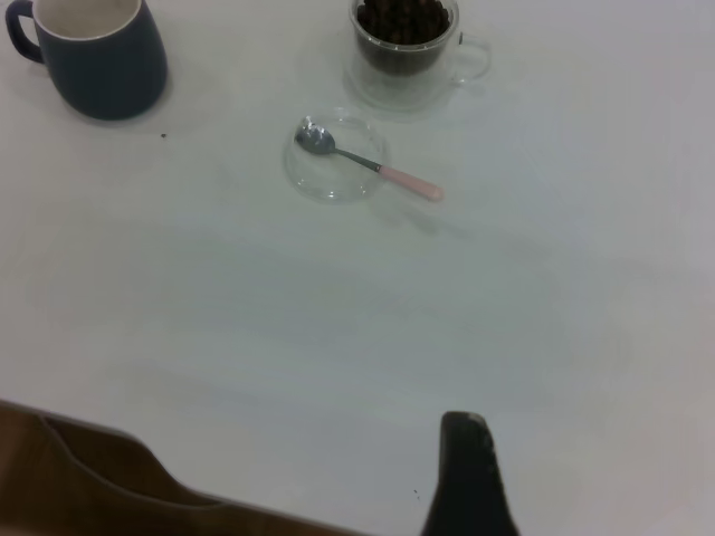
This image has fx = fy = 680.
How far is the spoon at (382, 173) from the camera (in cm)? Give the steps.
True size ≈ 13.0 cm
Edges: (297, 129), (435, 201)
Size in pixels = √((435 − 297)² + (201 − 129)²) = 156 px
Distance = focal length × true size ÷ size in pixels = 680 × 13.0 ÷ 156 = 56.7 cm
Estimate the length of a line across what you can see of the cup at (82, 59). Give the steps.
True size ≈ 11.1 cm
Edges: (30, 59), (165, 59)
Size in pixels = 165 − 30 = 135 px
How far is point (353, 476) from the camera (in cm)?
44.4
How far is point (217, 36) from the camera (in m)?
0.61
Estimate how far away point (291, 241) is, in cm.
52.1
